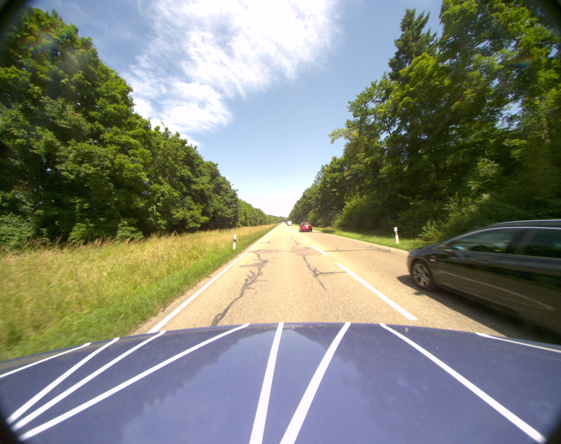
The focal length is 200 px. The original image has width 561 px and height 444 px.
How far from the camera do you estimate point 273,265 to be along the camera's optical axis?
7643 millimetres

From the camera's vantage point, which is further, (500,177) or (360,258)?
(500,177)

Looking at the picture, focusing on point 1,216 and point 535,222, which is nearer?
point 535,222

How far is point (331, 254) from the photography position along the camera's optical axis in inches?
416

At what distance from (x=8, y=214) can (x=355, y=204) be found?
35.0 m

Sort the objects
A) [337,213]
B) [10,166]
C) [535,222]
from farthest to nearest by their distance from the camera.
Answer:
[337,213], [10,166], [535,222]

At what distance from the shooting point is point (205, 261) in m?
9.41

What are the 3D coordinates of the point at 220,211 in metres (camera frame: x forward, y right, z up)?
(38.95, -12.06, 2.48)

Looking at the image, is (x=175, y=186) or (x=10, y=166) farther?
(x=175, y=186)

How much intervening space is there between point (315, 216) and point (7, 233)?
56089 mm

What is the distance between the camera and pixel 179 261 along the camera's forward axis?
720cm

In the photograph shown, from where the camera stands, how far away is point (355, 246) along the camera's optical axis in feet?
43.9

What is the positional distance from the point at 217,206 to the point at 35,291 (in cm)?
3635

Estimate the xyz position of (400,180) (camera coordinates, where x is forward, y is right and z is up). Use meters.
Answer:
(16.35, 9.89, 3.63)

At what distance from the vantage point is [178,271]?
6.91 m

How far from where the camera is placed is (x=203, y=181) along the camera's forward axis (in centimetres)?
3428

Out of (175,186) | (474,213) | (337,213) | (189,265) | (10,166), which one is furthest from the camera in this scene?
(337,213)

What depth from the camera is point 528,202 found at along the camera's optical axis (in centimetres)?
1001

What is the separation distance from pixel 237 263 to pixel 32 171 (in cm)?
1929

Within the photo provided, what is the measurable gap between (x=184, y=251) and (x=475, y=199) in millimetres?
16144

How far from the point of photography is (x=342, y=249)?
12209 mm

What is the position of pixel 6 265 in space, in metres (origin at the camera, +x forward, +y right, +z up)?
(7.29, -10.19, -1.52)

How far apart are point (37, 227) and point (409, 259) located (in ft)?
84.7
